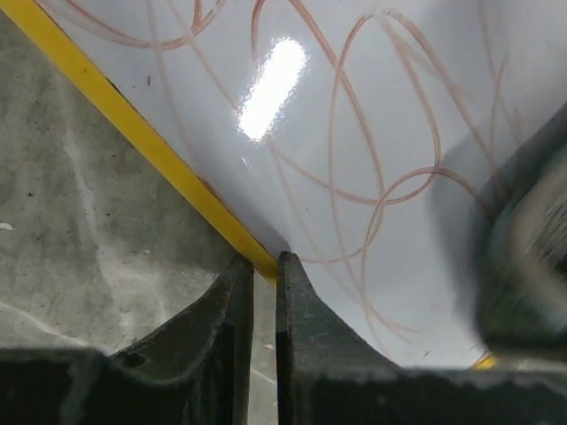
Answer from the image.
The camera is separated from the surface at (424, 266) by 17 cm.
The range from the camera to the surface at (554, 363) is 15 cm.
Measured from the camera, the closer of the surface at (178, 227) and the surface at (172, 19) is the surface at (172, 19).
In camera coordinates, the surface at (360, 72) has a depth of 13 cm.
The z-distance from the camera to the surface at (6, 125) is 11 cm.
